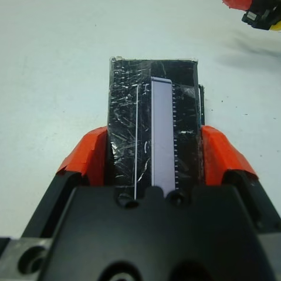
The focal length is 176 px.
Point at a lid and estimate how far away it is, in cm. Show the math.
Position in the image: (153, 111)
Endpoints: (107, 129), (200, 129)
Apparent span = 200 - 107 = 93 px
Actual span ~ 5.9 cm
Depth = focal length * actual span / apparent span = 176 * 5.9 / 93 = 11.2 cm
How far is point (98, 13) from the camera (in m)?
0.318
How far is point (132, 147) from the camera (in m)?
0.108
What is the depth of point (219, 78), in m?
0.242
